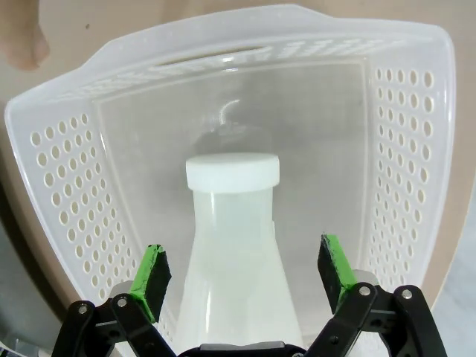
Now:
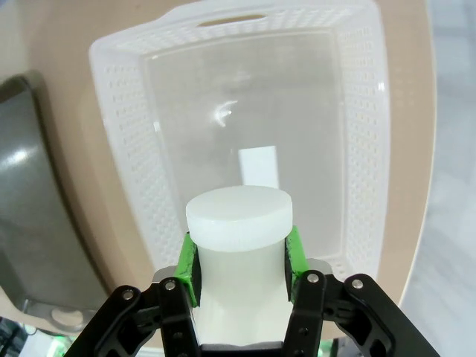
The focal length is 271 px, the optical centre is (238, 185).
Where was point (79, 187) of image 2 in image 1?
[45, 246]
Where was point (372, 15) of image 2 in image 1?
[444, 58]
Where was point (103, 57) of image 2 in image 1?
[24, 123]
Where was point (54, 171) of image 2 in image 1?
[16, 227]
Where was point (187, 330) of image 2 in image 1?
on the gripper
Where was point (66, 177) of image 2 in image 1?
[30, 234]
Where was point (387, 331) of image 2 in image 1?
on the gripper
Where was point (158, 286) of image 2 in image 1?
on the gripper
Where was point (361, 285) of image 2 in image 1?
on the gripper
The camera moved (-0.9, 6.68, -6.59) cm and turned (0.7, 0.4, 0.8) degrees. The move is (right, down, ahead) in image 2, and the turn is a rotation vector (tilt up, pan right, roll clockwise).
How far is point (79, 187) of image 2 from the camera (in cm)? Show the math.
Match in image 1: (45, 246)
Lens distortion: too large to triangulate
Estimated depth ≈ 29.0 cm
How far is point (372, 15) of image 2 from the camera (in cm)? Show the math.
Match in image 1: (444, 58)
Lens distortion: too large to triangulate
Estimated depth ≈ 14.8 cm
